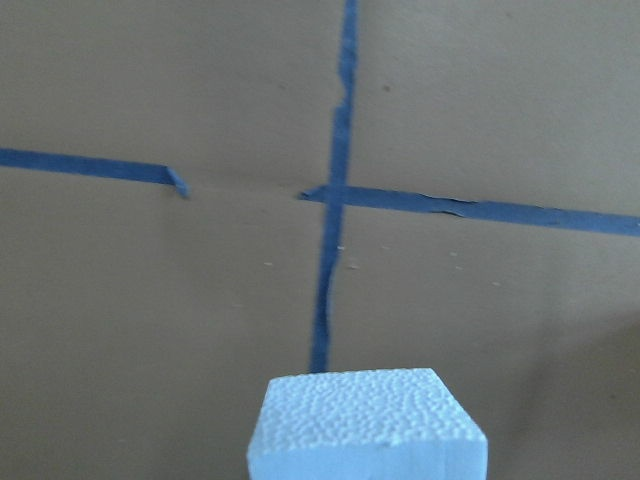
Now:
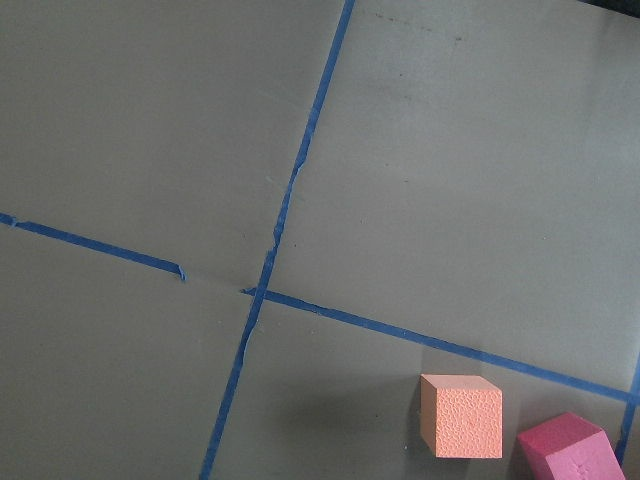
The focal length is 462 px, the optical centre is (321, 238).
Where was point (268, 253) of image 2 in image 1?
[336, 113]
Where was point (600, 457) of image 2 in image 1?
out of view
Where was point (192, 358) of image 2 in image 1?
[227, 341]
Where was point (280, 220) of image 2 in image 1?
[347, 43]
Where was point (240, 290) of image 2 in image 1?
[296, 195]
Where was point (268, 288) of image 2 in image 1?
[349, 182]
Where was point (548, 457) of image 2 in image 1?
out of view
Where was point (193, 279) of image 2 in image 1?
[201, 190]
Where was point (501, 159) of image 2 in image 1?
out of view
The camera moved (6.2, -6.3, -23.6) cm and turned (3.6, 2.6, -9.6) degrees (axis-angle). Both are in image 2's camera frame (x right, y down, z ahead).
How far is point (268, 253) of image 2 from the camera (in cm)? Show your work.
Same point in image 1: (336, 113)
Lens distortion: small
Corrected for the turn = (336, 113) rotated by (-3.6, -2.6, 9.6) degrees = (333, 146)
Disparity in y = 146 - 253 = -107 px
Pixels from centre = 146 - 238 = -92 px
Depth = (focal length × move down - pixels from centre × move ahead) / disparity = (462 × (-6.3) - (-92) × (-23.6)) / (-107) = (-2910.6 - 2171.2) / (-107) = -5081.8 / (-107) = 47.5 cm
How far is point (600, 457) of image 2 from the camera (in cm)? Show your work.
Same point in image 1: out of view, so can't triangulate
Estimated depth ≈ 41.0 cm
